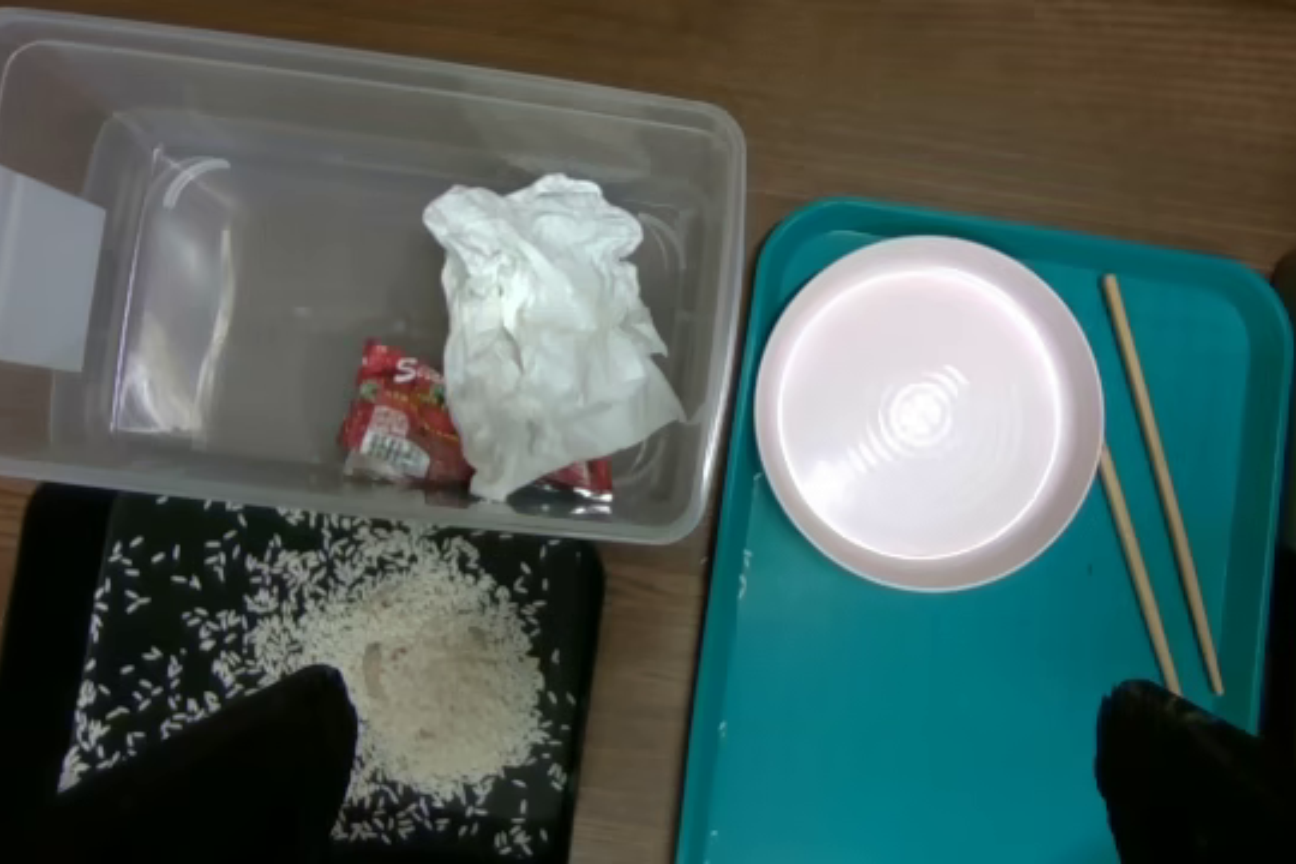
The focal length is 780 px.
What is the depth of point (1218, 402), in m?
0.438
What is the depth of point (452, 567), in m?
0.405
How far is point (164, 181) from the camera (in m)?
0.401
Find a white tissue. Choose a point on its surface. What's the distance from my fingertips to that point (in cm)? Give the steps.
Where the fingertips would meet: at (722, 710), depth ~ 9.5 cm
White tissue: at (560, 394), depth ~ 37.5 cm
Forward = object depth - fingertip depth = 37.5 - 9.5 = 28.0 cm
Right of the fingertips ~ -8.1 cm
Down from the fingertips ~ -5.3 cm
Straight-line distance = sqrt(forward**2 + right**2 + down**2) = sqrt(28.0**2 + (-8.1)**2 + (-5.3)**2) = 29.6 cm
